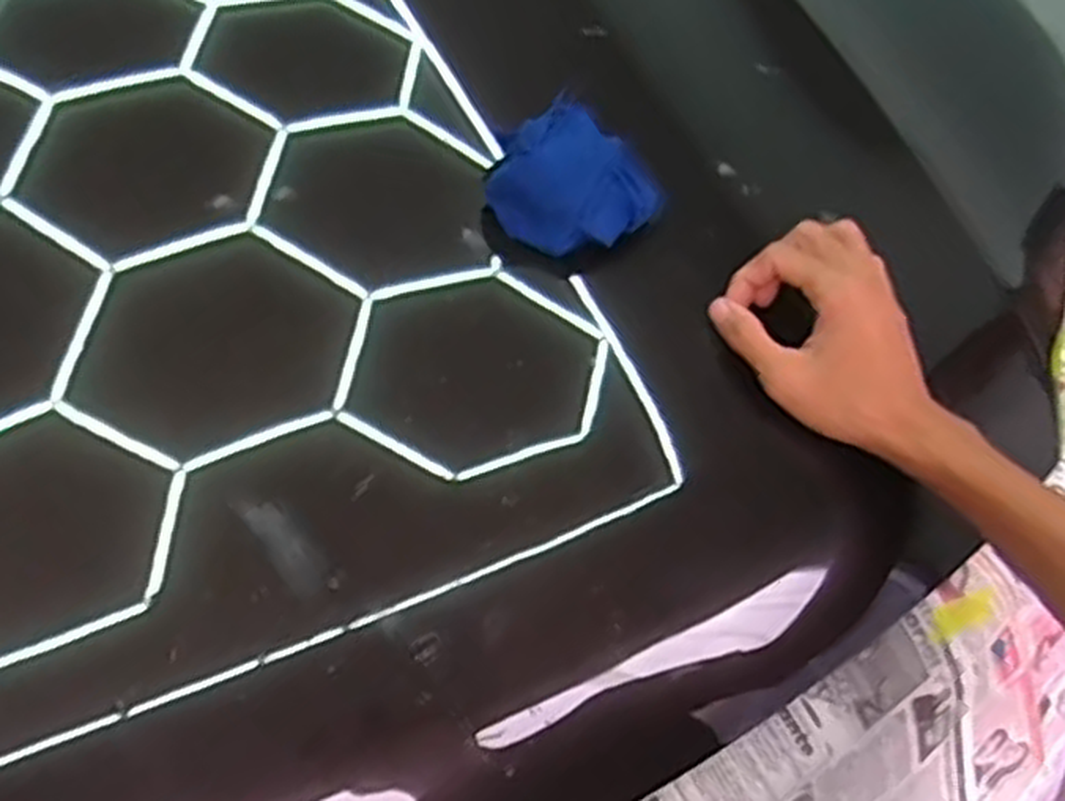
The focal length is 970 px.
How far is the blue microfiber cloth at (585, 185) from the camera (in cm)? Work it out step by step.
Opposite edges: (521, 123), (612, 246)
Physical size ≈ 9.2 cm
Size in the image = √((612 - 521)² + (246 - 123)²) = 153 px
Depth = focal length × physical size / size in the image = 970 × 9.2 / 153 = 58.3 cm
